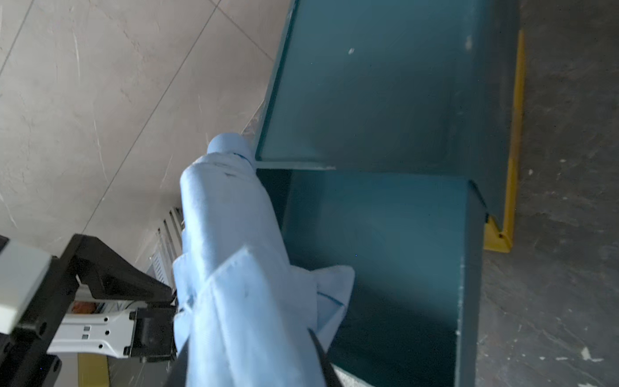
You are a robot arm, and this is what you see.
Query: distance camera pixel column 535, row 10
Answer in mm.
Result: Approx. 407 mm.
Query: Report the depth value at the folded light blue umbrella seen at column 230, row 228. Answer in mm.
Result: Approx. 96 mm.
Query: What's the camera depth reading for pixel column 224, row 115? Answer in mm.
Result: Approx. 694 mm.
Query: How far into the scene is pixel column 113, row 198, counting from the camera? Answer in mm.
Result: Approx. 636 mm.
Query: in the picture how much farther away pixel column 607, row 311 is than pixel column 346, row 103
Answer in mm.
Result: Approx. 71 mm.
